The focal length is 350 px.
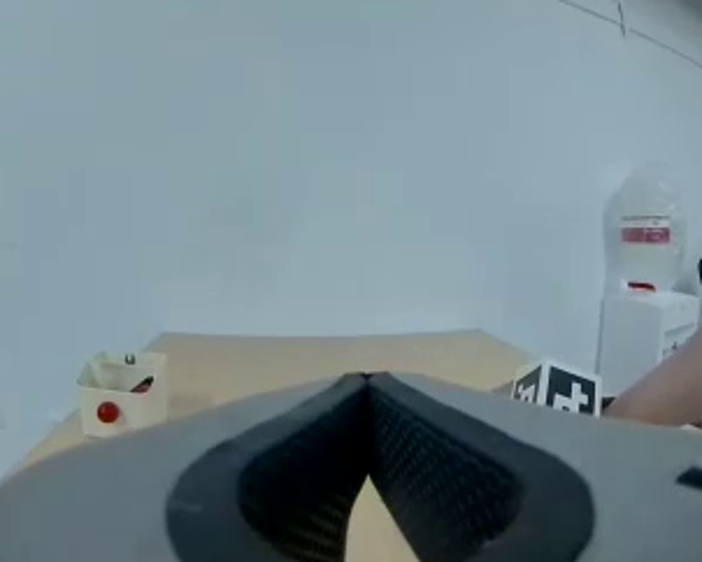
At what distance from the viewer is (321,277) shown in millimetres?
1082

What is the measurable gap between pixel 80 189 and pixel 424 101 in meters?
1.158

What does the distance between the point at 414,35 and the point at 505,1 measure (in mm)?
494

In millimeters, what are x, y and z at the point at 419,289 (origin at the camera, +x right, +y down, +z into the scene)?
(223, 30, 1144)

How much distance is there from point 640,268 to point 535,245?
45.9 centimetres

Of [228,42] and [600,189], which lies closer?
[228,42]

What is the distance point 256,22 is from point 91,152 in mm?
678

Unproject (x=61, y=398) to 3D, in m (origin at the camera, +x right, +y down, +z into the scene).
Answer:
(-0.945, 0.431, 0.991)

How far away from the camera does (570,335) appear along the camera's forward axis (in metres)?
1.290

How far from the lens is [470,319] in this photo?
1193mm

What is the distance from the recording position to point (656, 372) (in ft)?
1.011

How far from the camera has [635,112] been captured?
4.097 ft

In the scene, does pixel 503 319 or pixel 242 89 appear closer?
pixel 242 89

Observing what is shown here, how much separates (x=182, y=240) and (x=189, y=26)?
0.699 meters

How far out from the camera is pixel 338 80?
3.281ft

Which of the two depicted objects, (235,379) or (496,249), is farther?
(496,249)

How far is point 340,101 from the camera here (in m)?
1.011

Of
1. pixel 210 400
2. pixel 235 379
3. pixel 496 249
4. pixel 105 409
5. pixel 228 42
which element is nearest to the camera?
pixel 105 409

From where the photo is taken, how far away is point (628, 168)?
126.7 centimetres

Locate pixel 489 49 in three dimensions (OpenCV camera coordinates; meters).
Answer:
(0.530, -0.854, 1.078)

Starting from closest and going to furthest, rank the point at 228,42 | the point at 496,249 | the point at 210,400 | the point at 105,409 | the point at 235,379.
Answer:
the point at 105,409 < the point at 210,400 < the point at 235,379 < the point at 228,42 < the point at 496,249

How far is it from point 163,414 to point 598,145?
1699 mm

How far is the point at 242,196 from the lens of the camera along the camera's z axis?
1.003 meters
